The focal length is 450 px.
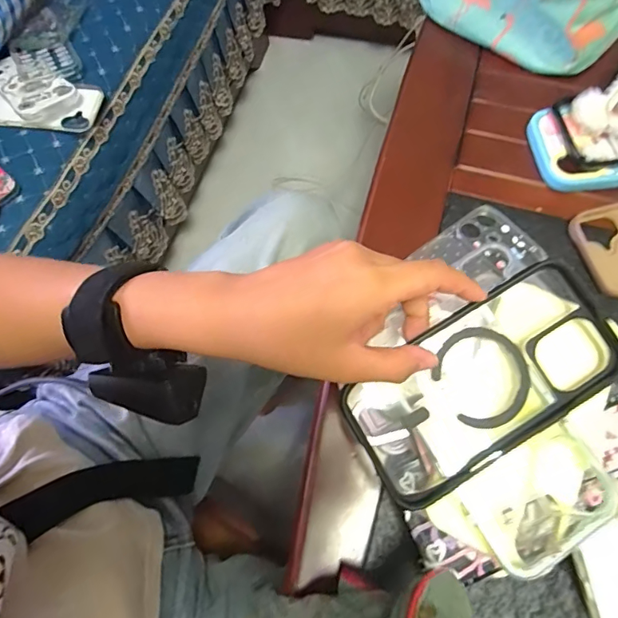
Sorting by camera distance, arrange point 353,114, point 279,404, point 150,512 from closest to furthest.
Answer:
point 150,512, point 279,404, point 353,114

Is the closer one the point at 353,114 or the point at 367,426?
the point at 367,426

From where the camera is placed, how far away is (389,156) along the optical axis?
1.325 feet

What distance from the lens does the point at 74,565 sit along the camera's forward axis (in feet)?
1.032

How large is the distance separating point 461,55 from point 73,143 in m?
0.490

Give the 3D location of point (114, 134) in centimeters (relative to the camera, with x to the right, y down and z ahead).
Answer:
(-27.7, -25.4, 62.9)

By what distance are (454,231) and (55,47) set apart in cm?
59.4

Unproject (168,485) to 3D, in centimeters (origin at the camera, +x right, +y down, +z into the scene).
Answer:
(-12.2, 15.1, 43.5)

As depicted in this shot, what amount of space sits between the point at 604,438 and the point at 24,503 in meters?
0.370

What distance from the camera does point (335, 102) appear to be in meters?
0.945

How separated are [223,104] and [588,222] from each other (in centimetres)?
76.5

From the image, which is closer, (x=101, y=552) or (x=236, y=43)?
(x=101, y=552)

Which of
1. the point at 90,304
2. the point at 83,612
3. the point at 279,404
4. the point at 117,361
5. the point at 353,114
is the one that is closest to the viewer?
the point at 90,304

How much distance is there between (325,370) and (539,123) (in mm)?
321

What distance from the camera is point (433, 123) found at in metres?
0.406

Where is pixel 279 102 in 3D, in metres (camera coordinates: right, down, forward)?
(-0.066, -0.487, 1.001)

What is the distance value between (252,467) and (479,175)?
0.629m

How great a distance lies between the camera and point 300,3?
1.002 m

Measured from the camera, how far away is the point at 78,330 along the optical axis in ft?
0.807

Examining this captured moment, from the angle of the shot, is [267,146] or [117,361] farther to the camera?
[267,146]

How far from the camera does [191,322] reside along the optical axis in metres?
0.230

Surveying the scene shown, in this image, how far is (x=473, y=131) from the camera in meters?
0.404

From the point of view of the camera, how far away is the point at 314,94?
97.0cm
